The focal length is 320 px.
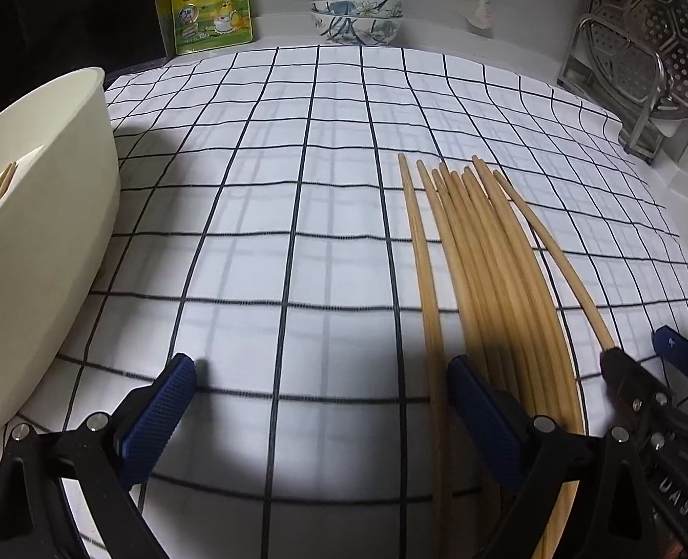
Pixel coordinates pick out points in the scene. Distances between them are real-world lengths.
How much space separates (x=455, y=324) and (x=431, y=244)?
4.4cm

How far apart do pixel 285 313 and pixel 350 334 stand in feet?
0.092

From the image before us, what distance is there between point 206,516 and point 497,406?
101 mm

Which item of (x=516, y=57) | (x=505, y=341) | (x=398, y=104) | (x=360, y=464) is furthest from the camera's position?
(x=516, y=57)

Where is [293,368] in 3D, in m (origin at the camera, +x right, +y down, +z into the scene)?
(-0.019, 0.034, 0.114)

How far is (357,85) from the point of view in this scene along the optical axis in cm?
25.1

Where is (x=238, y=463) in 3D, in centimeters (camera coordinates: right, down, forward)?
(-3.5, 6.5, 9.1)

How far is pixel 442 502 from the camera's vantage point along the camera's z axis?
0.289ft

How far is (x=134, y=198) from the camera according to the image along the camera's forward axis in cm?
16.0

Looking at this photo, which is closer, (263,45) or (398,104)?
(398,104)

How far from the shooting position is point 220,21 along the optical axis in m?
0.314

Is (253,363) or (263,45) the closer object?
(253,363)

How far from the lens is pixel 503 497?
0.087 m

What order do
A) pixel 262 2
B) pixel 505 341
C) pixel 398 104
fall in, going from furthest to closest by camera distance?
pixel 262 2 → pixel 398 104 → pixel 505 341

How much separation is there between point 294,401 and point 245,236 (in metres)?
0.083

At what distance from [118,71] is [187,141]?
34.7 centimetres

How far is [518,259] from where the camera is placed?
0.147 metres

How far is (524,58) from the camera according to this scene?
0.368 m

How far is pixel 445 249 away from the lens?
14.9 cm

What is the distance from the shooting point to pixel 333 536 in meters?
0.080

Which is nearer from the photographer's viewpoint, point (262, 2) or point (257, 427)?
point (257, 427)

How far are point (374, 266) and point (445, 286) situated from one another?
3.4 cm

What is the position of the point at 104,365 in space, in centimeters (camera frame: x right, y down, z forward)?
(-10.4, 3.9, 10.4)
